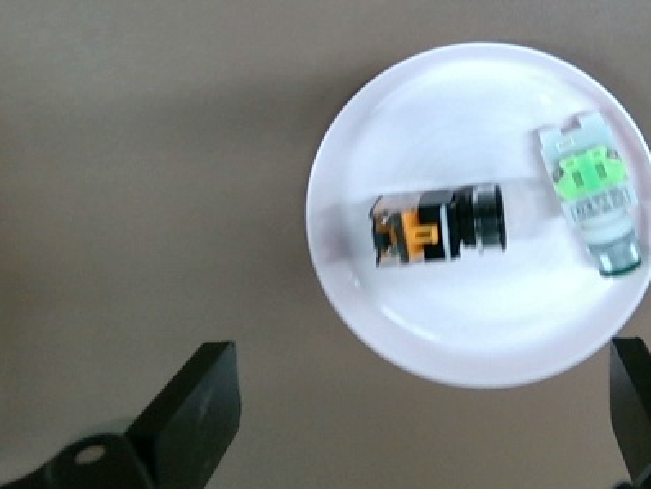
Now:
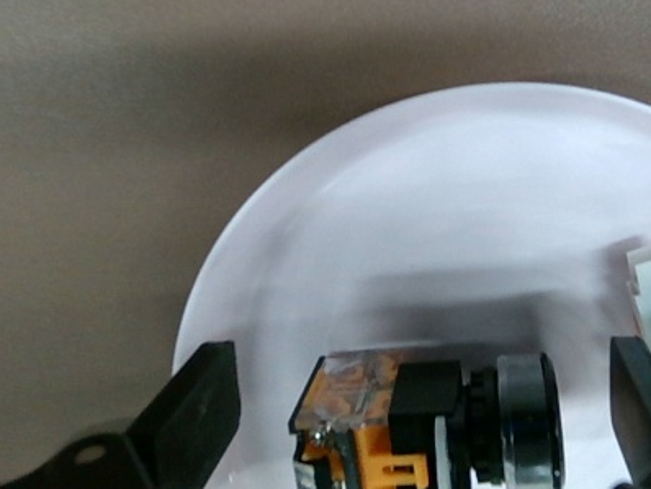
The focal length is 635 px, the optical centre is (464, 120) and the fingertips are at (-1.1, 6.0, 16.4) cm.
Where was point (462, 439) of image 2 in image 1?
[454, 216]
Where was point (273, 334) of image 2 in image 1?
[354, 187]
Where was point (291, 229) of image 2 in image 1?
[362, 130]
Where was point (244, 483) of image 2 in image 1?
[342, 265]
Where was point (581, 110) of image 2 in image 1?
[514, 58]
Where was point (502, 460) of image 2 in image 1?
[475, 234]
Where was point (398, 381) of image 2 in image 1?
[422, 197]
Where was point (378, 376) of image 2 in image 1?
[411, 197]
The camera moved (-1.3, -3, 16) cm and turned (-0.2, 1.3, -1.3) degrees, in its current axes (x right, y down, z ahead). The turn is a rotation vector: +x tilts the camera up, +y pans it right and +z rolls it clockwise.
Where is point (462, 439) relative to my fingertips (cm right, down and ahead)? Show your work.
Same point in image 1: (454, 216)
Lens distortion: small
With the camera's turn undone = (454, 216) rotated by (0.2, -1.3, 1.3) degrees = (437, 213)
Disparity in y = 213 − 439 = -226 px
Pixels from centre = 213 − 120 = 93 px
Depth = (focal length × move down − pixels from centre × move ahead) / disparity = (635 × (-3) − 93 × 16) / (-226) = (-1905 − 1488) / (-226) = -3393 / (-226) = 15.0 cm
Right of the camera = (x − centre x) × depth / focal length = (462 − 464) × 15.0 / 635 = 0.0 cm
Down from the camera = (y − centre y) × depth / focal length = (439 − 120) × 15.0 / 635 = 7.5 cm
Offset = (right, down, depth) − fingertips = (0.0, 7.5, 15.0) − (-1.1, 6.0, 16.4) = (1.1, 1.5, -1.4) cm
Would closing now pinch that exact spot? maybe
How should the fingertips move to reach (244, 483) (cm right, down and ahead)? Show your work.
Same point in image 1: (342, 265)
Lens distortion: small
With the camera's turn undone = (342, 265) rotated by (0.2, -1.3, 1.3) degrees = (324, 260)
Disparity in y = 260 − 483 = -223 px
Pixels from centre = 260 − 120 = 140 px
Depth = (focal length × move down − pixels from centre × move ahead) / disparity = (635 × (-3) − 140 × 16) / (-223) = (-1905 − 2240) / (-223) = -4145 / (-223) = 18.6 cm
Right of the camera ≈ -6.5 cm
Down from the camera ≈ 10.8 cm
Offset = (right, down, depth) − fingertips = (-6.5, 10.8, 18.6) − (-1.1, 6.0, 16.4) = (-5.4, 4.8, 2.2) cm
Would closing now pinch that exact spot? no
